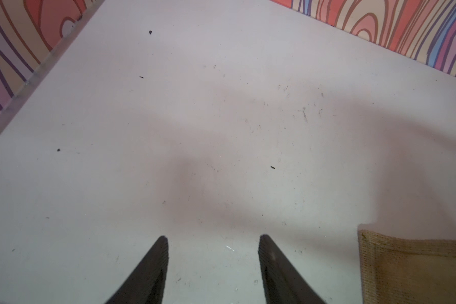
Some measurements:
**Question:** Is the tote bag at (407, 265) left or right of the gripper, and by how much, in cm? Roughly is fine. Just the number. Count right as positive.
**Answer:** 21

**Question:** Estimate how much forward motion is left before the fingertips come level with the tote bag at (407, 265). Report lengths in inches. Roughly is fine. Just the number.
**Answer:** 2

